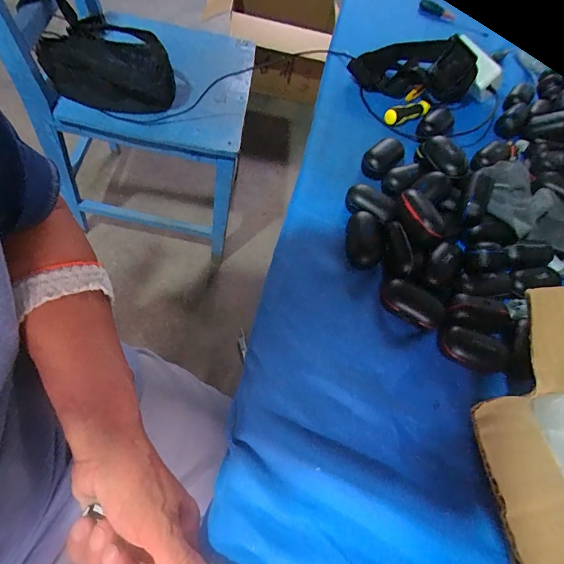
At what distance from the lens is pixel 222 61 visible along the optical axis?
0.873m

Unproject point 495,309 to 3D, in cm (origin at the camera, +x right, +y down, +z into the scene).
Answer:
(21.7, 2.8, 37.1)

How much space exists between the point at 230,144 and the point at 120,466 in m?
0.646

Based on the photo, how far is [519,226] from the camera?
425mm

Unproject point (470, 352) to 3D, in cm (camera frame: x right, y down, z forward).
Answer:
(18.5, 6.9, 35.8)

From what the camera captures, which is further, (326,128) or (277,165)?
(277,165)

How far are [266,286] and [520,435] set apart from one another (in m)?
0.242

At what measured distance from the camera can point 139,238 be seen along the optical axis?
3.596 feet

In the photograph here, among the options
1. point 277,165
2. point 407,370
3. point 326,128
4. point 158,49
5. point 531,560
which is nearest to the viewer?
point 531,560

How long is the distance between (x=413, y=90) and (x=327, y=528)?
0.590 metres

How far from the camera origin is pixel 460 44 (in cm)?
55.6

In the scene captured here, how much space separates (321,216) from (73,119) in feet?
1.915

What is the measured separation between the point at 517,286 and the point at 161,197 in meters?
1.065

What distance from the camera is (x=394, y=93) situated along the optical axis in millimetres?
574

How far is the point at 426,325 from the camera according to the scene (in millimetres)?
368

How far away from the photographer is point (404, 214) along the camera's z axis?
41.3 cm

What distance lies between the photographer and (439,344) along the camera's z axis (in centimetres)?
36.4

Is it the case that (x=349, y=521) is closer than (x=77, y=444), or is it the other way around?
(x=77, y=444)

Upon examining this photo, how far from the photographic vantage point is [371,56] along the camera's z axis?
2.020 feet

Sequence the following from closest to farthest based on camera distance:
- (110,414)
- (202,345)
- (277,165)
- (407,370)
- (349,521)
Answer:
(110,414) → (349,521) → (407,370) → (202,345) → (277,165)

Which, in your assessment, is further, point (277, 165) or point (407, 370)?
point (277, 165)

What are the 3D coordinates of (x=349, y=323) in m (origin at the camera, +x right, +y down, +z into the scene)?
(0.068, 0.042, 0.369)

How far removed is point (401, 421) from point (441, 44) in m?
0.567
